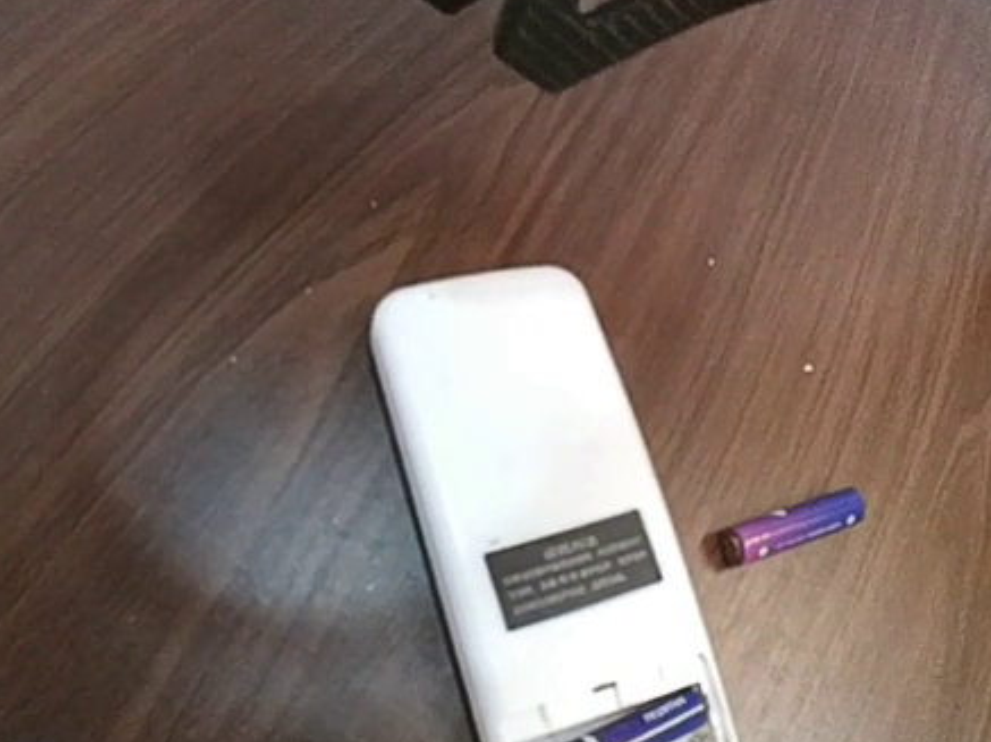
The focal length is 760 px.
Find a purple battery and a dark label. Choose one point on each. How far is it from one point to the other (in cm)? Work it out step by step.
Purple battery: pixel (760, 536), depth ≈ 17.2 cm
Dark label: pixel (554, 575), depth ≈ 15.5 cm
Offset in the image plane ≈ 5.7 cm
Depth offset = 17.2 - 15.5 = 1.7 cm
Total distance = sqrt(offset in the image plane^2 + depth offset^2) = sqrt(5.7^2 + 1.7^2) = 5.9 cm
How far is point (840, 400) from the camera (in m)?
0.198
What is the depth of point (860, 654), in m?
0.174
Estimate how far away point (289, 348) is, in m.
0.186
